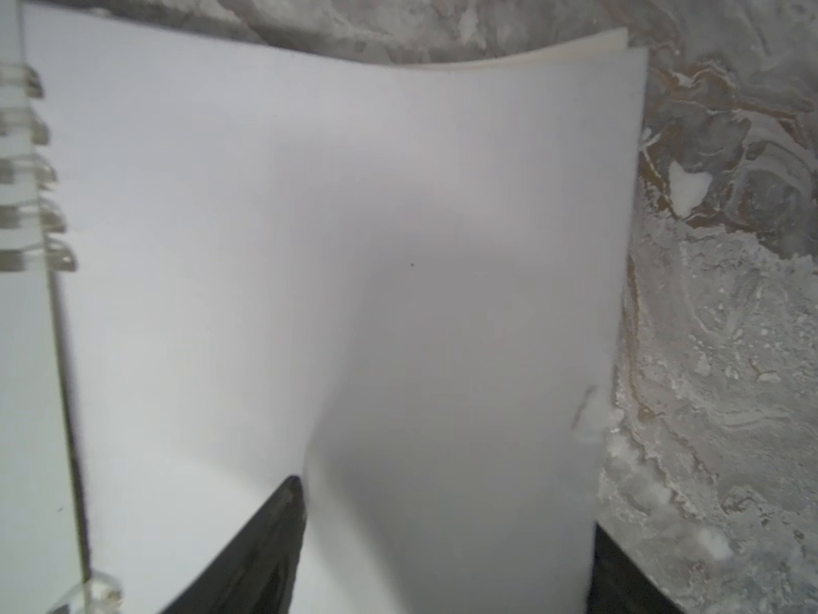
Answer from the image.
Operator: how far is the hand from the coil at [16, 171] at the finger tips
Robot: roughly 12.8 centimeters
